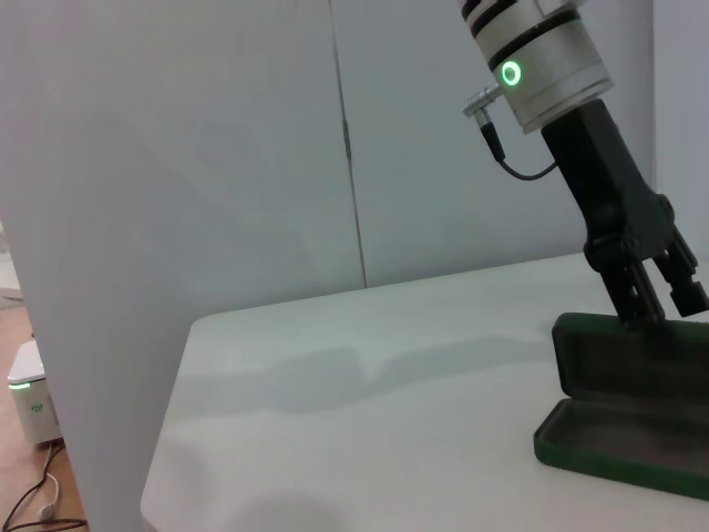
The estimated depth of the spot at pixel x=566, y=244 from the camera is 0.850 meters.
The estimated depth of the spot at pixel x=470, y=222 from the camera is 0.809 meters.
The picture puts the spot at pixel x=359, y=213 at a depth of 0.774 meters.
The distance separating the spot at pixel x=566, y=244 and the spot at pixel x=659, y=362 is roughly 0.427 meters.
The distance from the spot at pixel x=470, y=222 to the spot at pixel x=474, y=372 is 0.292 meters.
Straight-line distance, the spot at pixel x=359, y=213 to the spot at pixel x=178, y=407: 0.321 meters.
